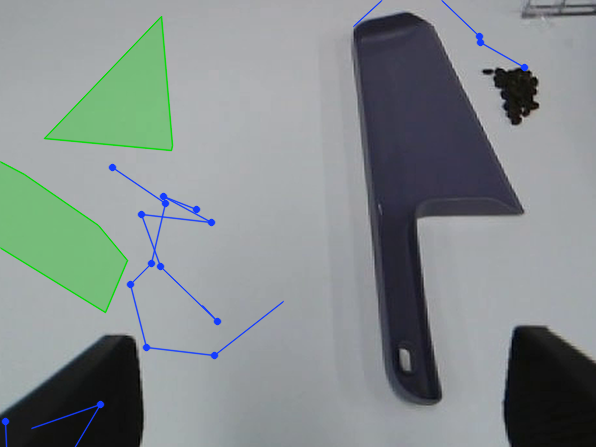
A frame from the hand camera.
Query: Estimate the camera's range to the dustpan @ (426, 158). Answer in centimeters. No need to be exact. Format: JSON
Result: {"result_cm": 46}
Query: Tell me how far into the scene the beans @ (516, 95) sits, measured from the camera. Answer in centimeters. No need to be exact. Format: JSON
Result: {"result_cm": 49}
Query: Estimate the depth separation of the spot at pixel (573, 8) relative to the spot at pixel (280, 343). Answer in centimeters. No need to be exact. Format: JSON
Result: {"result_cm": 14}
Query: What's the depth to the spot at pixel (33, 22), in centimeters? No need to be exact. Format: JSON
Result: {"result_cm": 51}
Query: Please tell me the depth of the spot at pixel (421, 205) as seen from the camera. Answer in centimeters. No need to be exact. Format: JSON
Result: {"result_cm": 44}
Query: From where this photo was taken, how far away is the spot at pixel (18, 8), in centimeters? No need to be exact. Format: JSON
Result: {"result_cm": 52}
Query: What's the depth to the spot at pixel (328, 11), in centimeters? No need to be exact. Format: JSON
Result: {"result_cm": 53}
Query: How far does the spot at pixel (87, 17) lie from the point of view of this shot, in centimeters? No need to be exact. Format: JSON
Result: {"result_cm": 52}
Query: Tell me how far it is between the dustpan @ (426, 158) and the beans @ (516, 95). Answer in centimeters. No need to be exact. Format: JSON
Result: {"result_cm": 8}
